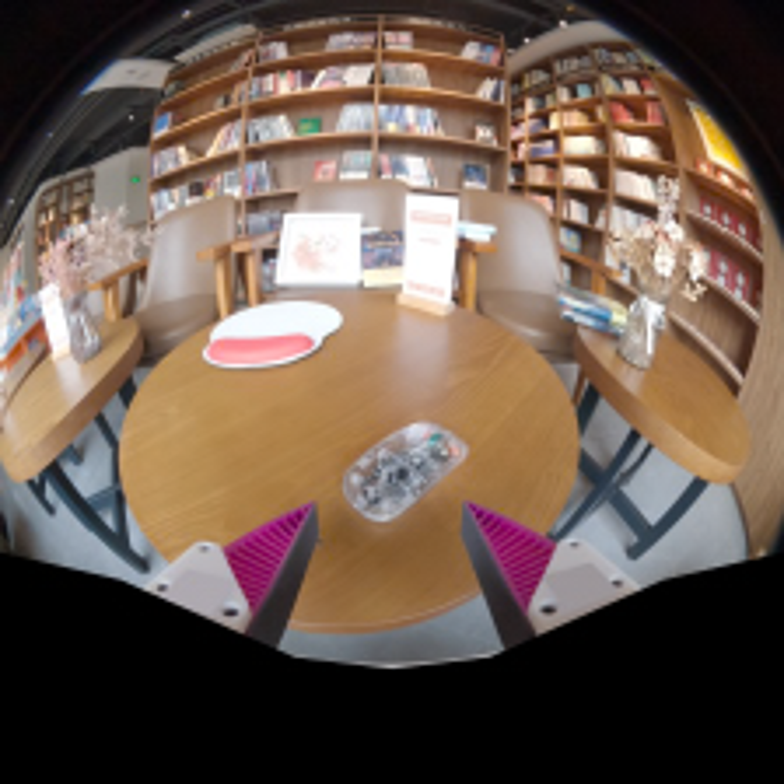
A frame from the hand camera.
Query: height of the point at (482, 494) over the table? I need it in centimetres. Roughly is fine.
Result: 0 cm
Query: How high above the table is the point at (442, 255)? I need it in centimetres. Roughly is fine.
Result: 11 cm
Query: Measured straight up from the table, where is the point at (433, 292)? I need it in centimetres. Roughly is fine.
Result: 4 cm
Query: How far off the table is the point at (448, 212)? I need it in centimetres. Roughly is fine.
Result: 19 cm
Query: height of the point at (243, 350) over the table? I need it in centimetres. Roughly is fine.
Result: 2 cm
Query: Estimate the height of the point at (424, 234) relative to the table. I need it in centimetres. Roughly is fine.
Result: 14 cm
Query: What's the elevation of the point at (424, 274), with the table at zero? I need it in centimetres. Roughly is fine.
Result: 7 cm
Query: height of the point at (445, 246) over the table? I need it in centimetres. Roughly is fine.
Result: 13 cm
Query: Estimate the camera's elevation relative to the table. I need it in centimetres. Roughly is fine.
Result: 21 cm
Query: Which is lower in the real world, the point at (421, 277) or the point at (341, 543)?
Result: the point at (341, 543)
